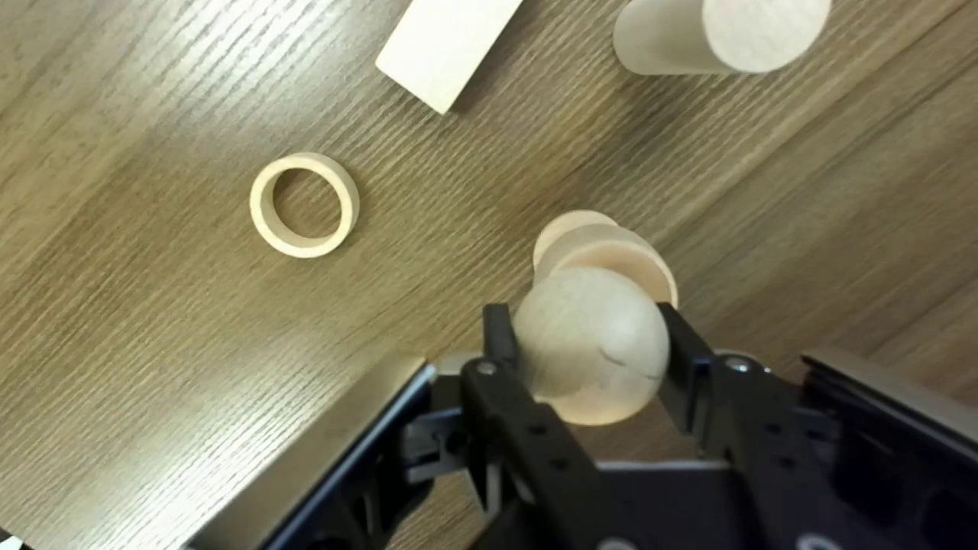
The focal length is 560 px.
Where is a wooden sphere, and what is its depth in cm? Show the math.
Pixel: (589, 325)
Opposite edges: (580, 267), (605, 424)
Span in pixels = sqrt((605 - 580)^2 + (424 - 267)^2) = 159 px
Physical span: about 4.1 cm
Distance from the camera = focal length * physical span / span in pixels = 560 * 4.1 / 159 = 14.4 cm
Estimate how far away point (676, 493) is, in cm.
9.0
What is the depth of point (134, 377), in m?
0.266
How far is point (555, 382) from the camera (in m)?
0.142
